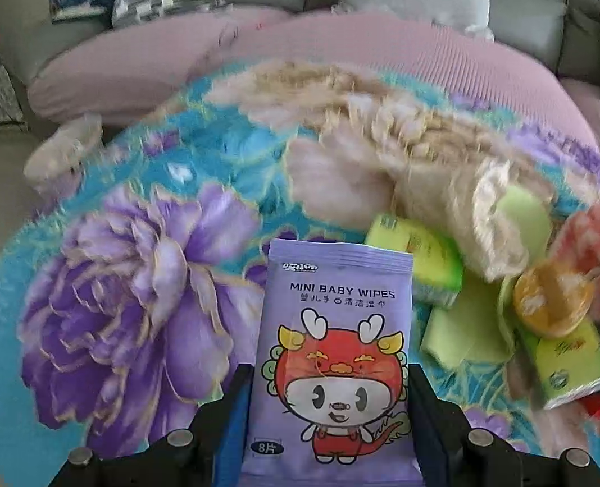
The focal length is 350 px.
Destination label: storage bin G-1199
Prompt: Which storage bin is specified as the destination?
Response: The specified destination is storage bin G-1199.

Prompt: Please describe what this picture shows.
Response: A gripper is positioned around a purple packet of baby wipes above a surface covered with a floral-patterned cloth, with several small items and a sofa behind it.

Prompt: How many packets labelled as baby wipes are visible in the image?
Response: There is one such packet.

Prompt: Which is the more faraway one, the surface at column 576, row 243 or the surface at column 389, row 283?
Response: The surface at column 576, row 243

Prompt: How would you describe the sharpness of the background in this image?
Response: Slightly soft and blurred.

